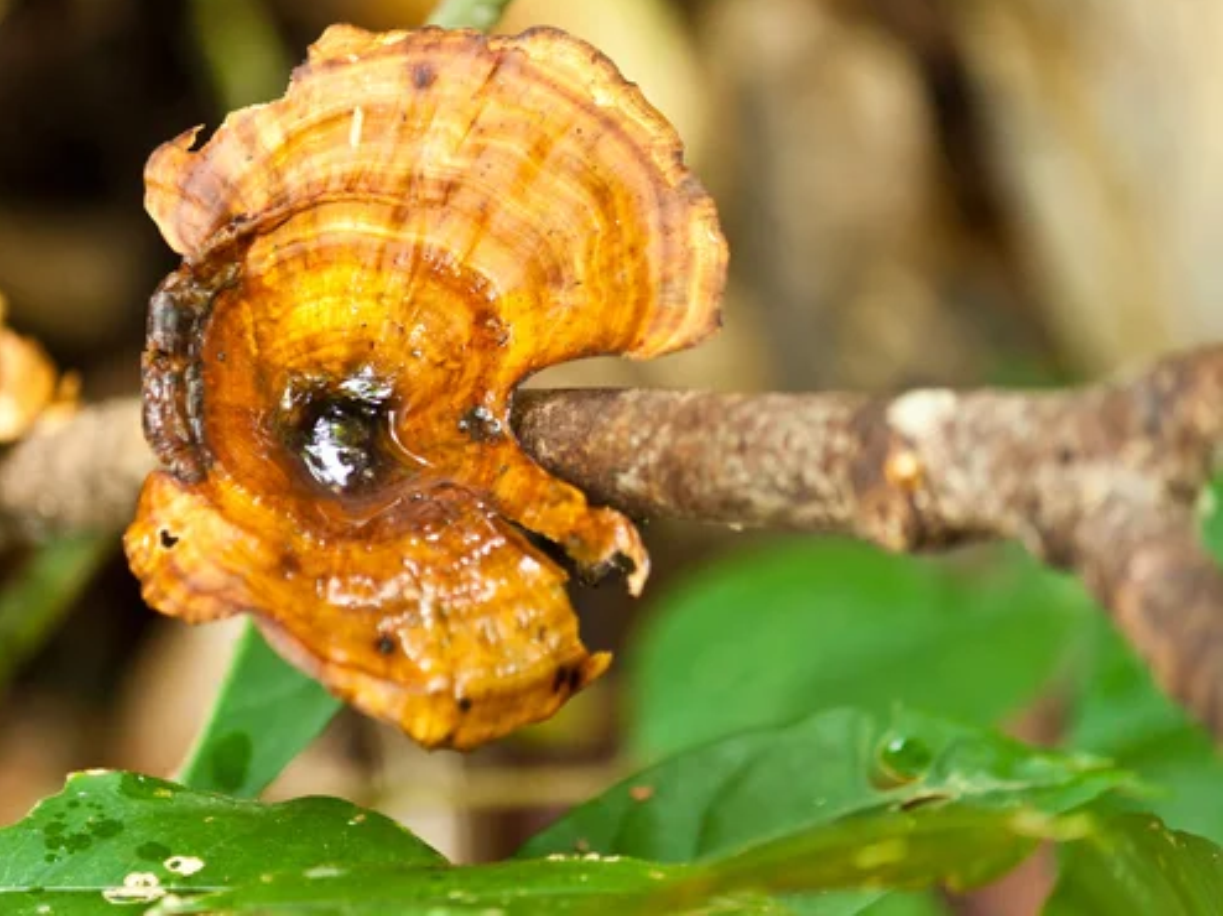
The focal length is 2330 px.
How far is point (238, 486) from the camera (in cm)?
19.1
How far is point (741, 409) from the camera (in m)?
0.193
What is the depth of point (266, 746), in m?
0.229
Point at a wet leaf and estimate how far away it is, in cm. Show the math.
Position in the image: (825, 790)
Edge pixels: (523, 850), (1117, 771)
Apparent span = √((1117 - 523)² + (850 - 771)²) = 599 px
Actual span ≈ 5.9 cm
Depth = focal length · actual span / apparent span = 2330 · 5.9 / 599 = 22.9 cm
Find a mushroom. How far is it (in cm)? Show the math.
Position in the image: (409, 362)
Edge pixels: (340, 694), (479, 35)
Apparent span = √((479 - 340)² + (694 - 35)²) = 673 px
Actual span ≈ 5.6 cm
Depth = focal length · actual span / apparent span = 2330 · 5.6 / 673 = 19.4 cm
